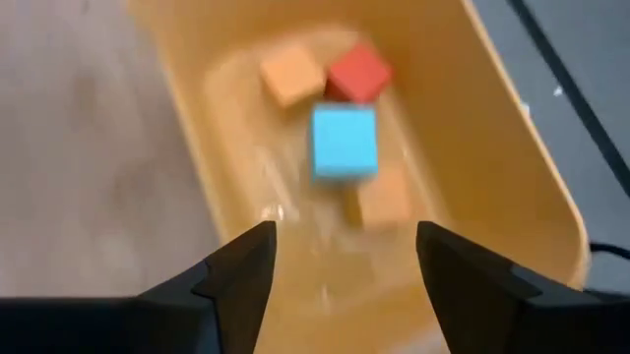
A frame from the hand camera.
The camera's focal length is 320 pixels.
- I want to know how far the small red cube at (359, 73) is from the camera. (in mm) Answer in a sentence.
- From the lens, the small red cube at (359, 73) is about 183 mm away.
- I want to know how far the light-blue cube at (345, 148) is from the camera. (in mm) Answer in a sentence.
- From the lens, the light-blue cube at (345, 148) is about 142 mm away.
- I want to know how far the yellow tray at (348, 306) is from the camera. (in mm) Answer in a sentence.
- From the lens, the yellow tray at (348, 306) is about 183 mm away.
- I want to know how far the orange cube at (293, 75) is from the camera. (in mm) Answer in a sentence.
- From the lens, the orange cube at (293, 75) is about 178 mm away.
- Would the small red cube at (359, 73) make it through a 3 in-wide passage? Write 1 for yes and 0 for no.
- 1
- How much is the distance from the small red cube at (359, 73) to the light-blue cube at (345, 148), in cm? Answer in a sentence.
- A straight line from the small red cube at (359, 73) to the light-blue cube at (345, 148) would be 6.5 cm long.
